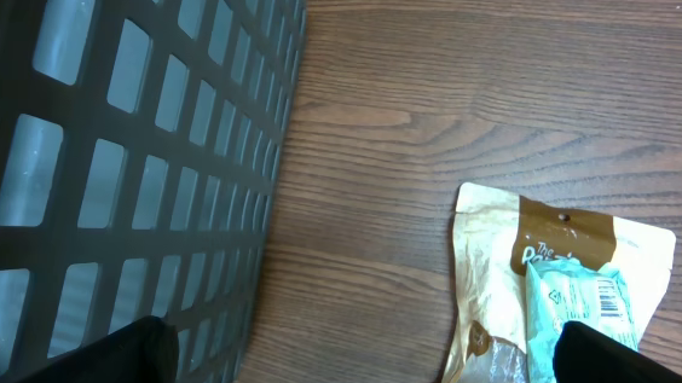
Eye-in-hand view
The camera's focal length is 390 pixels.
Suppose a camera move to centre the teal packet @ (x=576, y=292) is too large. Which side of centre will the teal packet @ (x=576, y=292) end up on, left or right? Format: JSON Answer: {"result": "left"}
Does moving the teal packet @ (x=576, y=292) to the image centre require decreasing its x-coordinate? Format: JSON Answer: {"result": "yes"}
